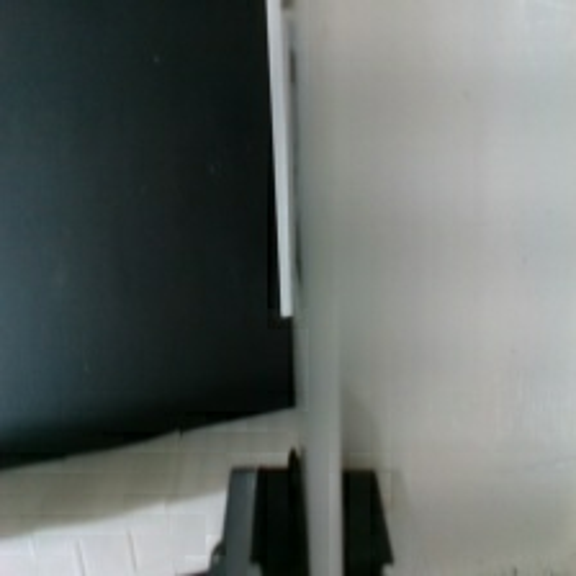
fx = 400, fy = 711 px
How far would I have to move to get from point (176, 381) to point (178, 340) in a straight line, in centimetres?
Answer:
My estimate is 1.1 cm.
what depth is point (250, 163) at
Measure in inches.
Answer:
6.5 in from the camera.
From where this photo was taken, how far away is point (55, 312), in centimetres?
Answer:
I'd estimate 17.1 cm.
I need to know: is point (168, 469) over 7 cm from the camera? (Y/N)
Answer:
Y
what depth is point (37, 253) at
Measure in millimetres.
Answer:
Somewhere near 166 mm.
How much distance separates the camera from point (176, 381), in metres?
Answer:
It's roughly 0.182 m from the lens.
